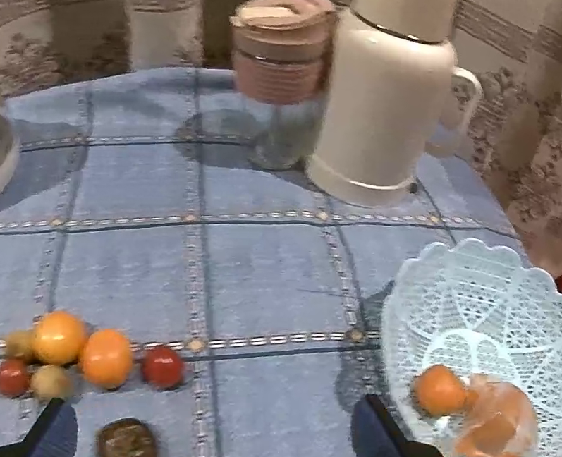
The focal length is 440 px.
So which is further, the pink-lidded jar at <279, 68> or the dark brown fruit at <127, 449>? Reply in plain English.
Of the pink-lidded jar at <279, 68> and the dark brown fruit at <127, 449>, the one sitting further away is the pink-lidded jar.
Compute the depth of the light blue lattice basket at <534, 317> in camera coordinates. Reply in plain English.
In camera coordinates, the light blue lattice basket at <534, 317> has a depth of 34.6cm.
How far away does the blue checked tablecloth at <253, 288> sit from the point where this was shot? Reply in plain English.
Looking through the camera, the blue checked tablecloth at <253, 288> is about 34.9cm away.
